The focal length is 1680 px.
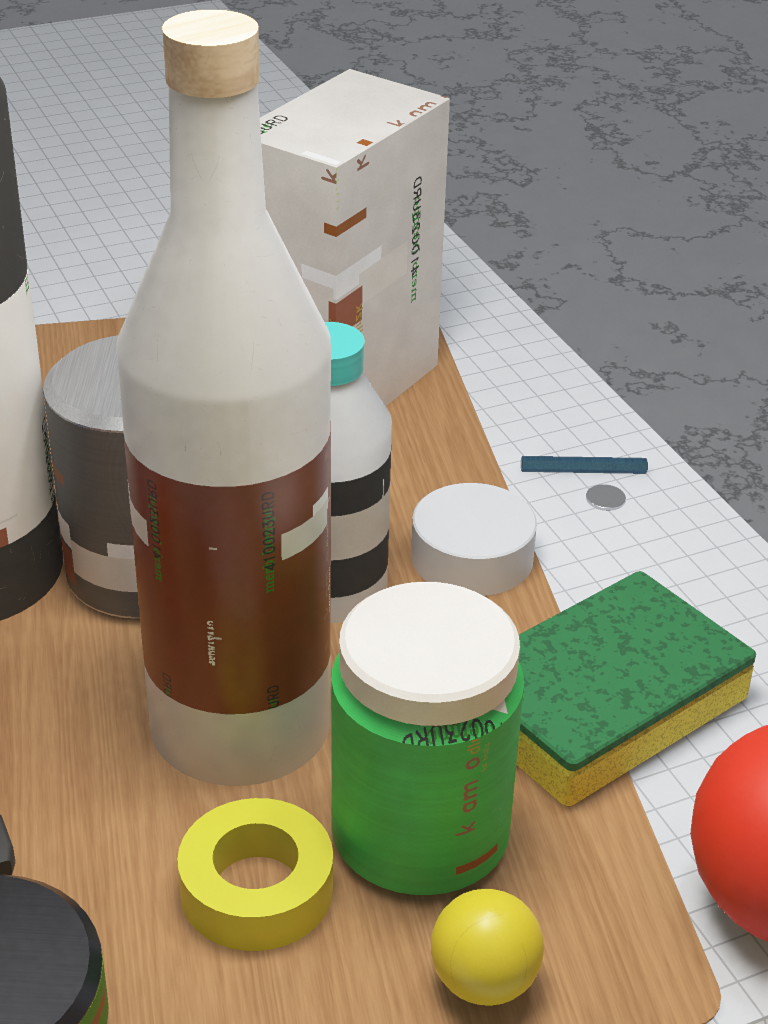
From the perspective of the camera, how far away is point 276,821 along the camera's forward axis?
63.8cm

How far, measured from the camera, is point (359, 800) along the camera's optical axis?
61.1 centimetres

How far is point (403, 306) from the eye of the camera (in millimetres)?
876

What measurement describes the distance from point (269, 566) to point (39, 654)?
17.1 cm

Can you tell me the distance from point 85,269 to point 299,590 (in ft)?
1.476

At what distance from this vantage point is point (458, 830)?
0.609 m

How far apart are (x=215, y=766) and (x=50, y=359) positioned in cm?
34.1

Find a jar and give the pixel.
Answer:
(425, 737)

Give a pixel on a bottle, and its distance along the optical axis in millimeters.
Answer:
(227,440), 576 millimeters

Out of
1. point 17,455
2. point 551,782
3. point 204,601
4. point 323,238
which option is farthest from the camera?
point 323,238

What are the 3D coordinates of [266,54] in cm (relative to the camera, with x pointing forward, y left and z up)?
(129.0, 9.0, 35.2)

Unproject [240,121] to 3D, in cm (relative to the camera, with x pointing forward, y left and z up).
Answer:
(53.4, 4.6, 12.4)

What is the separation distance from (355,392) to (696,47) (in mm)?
2469

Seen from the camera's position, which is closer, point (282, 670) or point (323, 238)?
point (282, 670)

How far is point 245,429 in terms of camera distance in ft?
1.884

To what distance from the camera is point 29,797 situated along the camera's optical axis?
2.201 ft

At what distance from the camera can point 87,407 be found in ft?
2.287

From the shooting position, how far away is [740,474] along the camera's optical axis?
1.942 metres

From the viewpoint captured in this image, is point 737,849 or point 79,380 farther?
point 79,380
